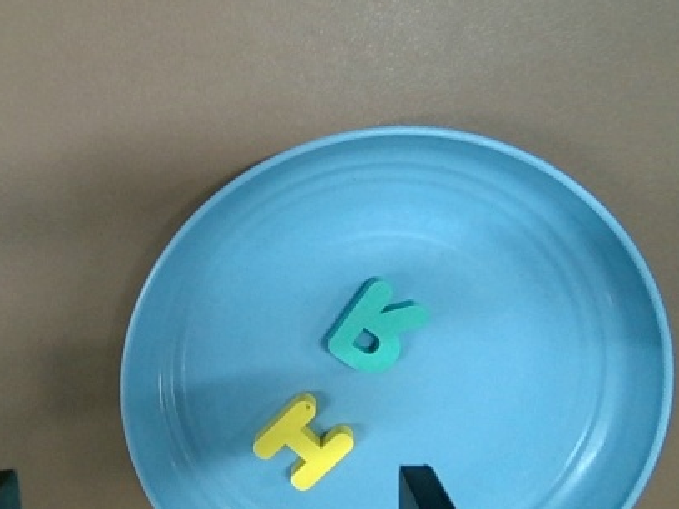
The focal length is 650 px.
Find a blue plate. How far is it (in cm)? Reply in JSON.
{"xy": [528, 390], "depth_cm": 24.8}
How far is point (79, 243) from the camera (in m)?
0.249
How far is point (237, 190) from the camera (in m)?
0.217
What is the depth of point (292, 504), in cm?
26.3
